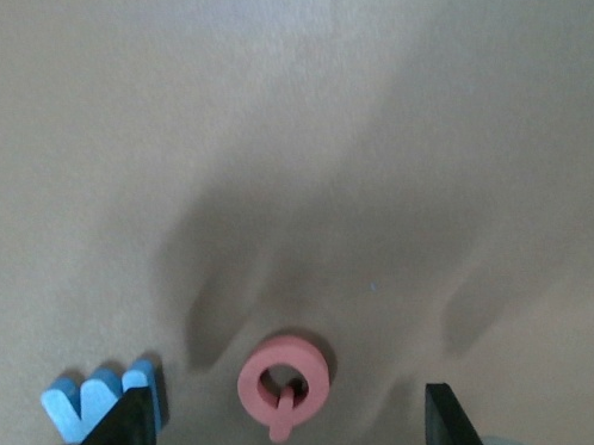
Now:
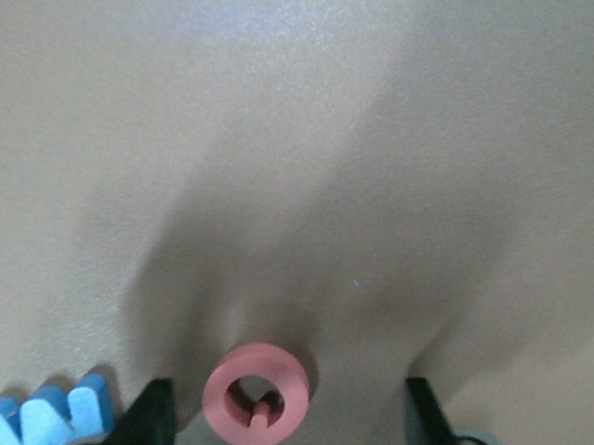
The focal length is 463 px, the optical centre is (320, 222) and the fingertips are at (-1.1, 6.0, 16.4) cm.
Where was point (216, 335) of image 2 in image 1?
[245, 327]
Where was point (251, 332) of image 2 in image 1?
[276, 325]
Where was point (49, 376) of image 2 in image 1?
[102, 361]
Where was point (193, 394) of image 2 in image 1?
[228, 380]
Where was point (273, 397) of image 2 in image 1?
[298, 383]
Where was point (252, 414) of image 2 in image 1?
[279, 397]
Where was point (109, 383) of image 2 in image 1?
[157, 368]
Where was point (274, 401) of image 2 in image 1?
[299, 386]
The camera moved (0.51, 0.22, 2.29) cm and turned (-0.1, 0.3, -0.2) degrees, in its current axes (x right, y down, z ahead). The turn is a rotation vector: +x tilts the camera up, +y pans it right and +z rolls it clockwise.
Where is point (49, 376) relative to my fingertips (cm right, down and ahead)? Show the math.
Match in image 1: (102, 361)
Lens distortion: small
Corrected for the turn = (102, 361) rotated by (0.1, -0.3, 0.2) degrees = (99, 360)
Parallax in x = 99 - 49 = 50 px
Pixels from centre = 99 - 320 = -221 px
Depth = (focal length · move right - pixels from centre · move ahead) / parallax = (463 · 0.51 - (-221) · 2.29) / 50 = (236.13 - (-506.09)) / 50 = 742.22 / 50 = 14.8 cm
Right of the camera ≈ -8.8 cm
Down from the camera ≈ 5.0 cm
From the fingertips = (right, down, depth) - fingertips = (-8.8, 5.0, 14.8) - (-1.1, 6.0, 16.4) = (-7.7, -1.0, -1.6) cm
Would closing now pinch that exact spot? no
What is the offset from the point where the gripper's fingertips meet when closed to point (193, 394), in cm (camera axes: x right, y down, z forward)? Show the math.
Match in image 1: (228, 380)
Lens distortion: small
Corrected for the turn = (228, 380) rotated by (0.1, -0.3, 0.2) degrees = (225, 379)
Parallax in x = 225 - 193 = 32 px
Pixels from centre = 225 - 320 = -95 px
Depth = (focal length · move right - pixels from centre · move ahead) / parallax = (463 · 0.51 - (-95) · 2.29) / 32 = (236.13 - (-217.55)) / 32 = 453.68 / 32 = 14.2 cm
Right of the camera = (x - centre x) · depth / focal length = (193 - 320) · 14.2 / 463 = -3.9 cm
Down from the camera = (y - centre y) · depth / focal length = (394 - 222) · 14.2 / 463 = 5.3 cm
From the fingertips = (right, down, depth) - fingertips = (-3.9, 5.3, 14.2) - (-1.1, 6.0, 16.4) = (-2.8, -0.7, -2.2) cm
Would closing now pinch that exact spot? maybe
